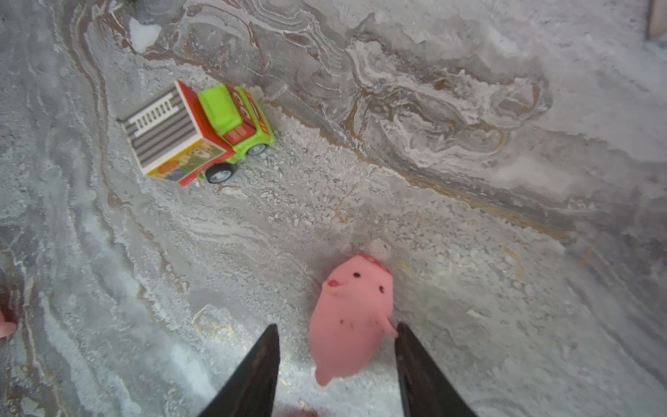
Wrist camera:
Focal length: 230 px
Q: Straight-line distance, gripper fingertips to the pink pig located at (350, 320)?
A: 11 millimetres.
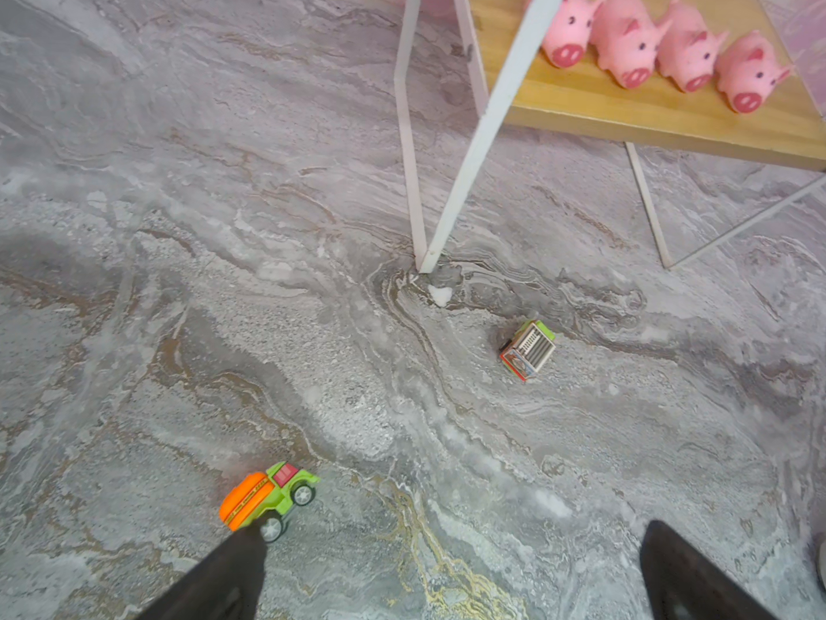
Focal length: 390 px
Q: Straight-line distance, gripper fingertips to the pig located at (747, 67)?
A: 309 millimetres.
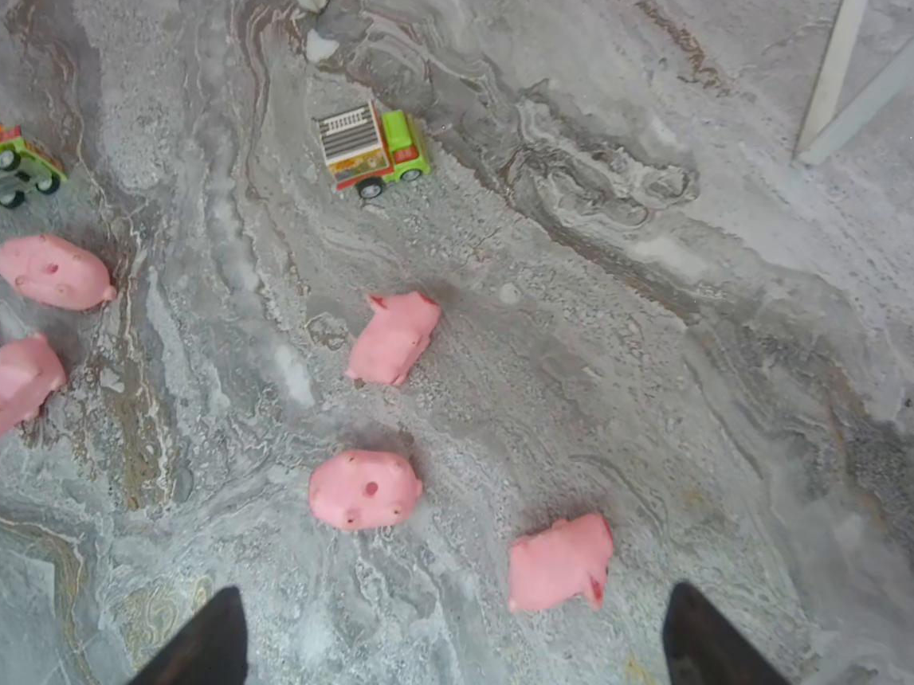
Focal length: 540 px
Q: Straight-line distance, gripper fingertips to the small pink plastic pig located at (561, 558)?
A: 133 millimetres.
